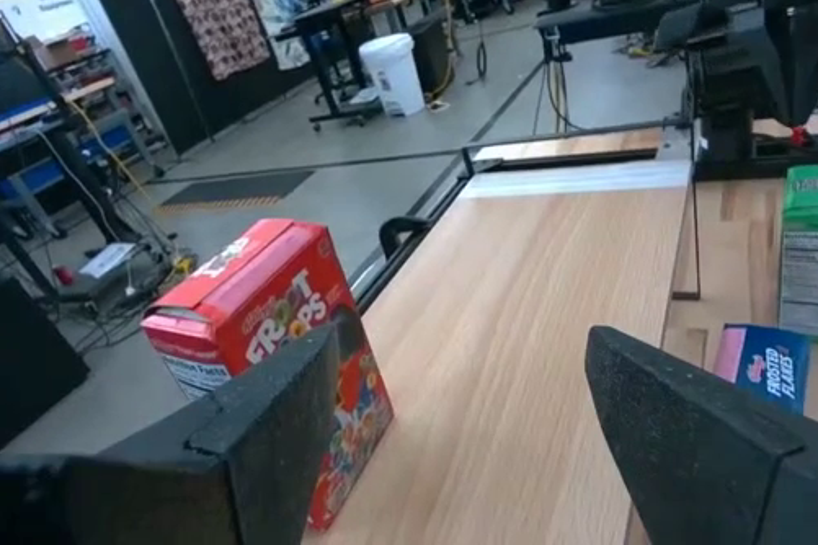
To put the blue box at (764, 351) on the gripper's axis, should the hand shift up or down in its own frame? down
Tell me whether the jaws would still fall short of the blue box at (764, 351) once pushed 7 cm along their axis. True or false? true
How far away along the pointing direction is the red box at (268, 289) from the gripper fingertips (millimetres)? 88 mm
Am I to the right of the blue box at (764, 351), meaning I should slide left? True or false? false
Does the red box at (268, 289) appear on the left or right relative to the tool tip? left
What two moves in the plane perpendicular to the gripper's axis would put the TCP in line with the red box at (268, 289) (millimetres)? 66 mm left / 25 mm down
